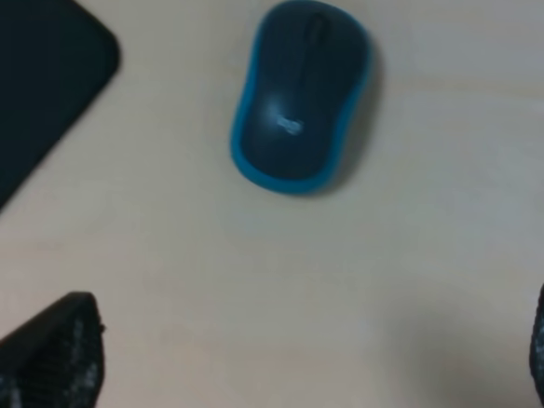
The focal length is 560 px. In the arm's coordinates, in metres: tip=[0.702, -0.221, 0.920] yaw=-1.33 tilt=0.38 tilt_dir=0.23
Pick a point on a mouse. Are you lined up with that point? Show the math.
Mouse: at (309, 65)
Spot straight below the gripper: (302, 242)
Offset right in the picture ≈ 0.004 m
Offset up in the picture ≈ 0.088 m
Picture right, in the arm's axes = (cos(yaw), sin(yaw)) = (cos(-1.33), sin(-1.33)) = (0.238, -0.971)
Picture up, in the arm's axes = (-sin(yaw), cos(yaw)) = (0.971, 0.238)
Move = offset right × picture right + offset up × picture up = 0.004 × (0.238, -0.971) + 0.088 × (0.971, 0.238) = (0.086, 0.017) m
Goal = tip + move = (0.702, -0.221) + (0.086, 0.017) = (0.788, -0.204) m
Length of the move = √(0.086² + 0.017²) = 0.088 m
Lined up (within 0.02 m)? 0.088 ≥ 0.02, so no
